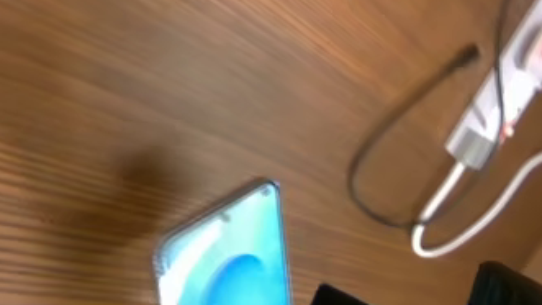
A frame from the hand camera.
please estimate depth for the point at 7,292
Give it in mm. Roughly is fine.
From the viewpoint of this photo, the point at 7,292 is 318 mm away.

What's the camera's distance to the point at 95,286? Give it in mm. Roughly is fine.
In camera coordinates, the point at 95,286 has a depth of 358 mm.

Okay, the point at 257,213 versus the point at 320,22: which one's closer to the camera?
When the point at 257,213 and the point at 320,22 are compared by distance to the camera, the closer is the point at 257,213.

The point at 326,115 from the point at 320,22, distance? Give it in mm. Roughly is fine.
Measured in 3D, the distance from the point at 326,115 to the point at 320,22 is 79 mm.

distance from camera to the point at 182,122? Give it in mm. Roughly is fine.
In this image, the depth of the point at 182,122 is roughly 329 mm.

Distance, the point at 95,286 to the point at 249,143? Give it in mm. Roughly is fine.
As the crow flies, the point at 95,286 to the point at 249,143 is 142 mm.

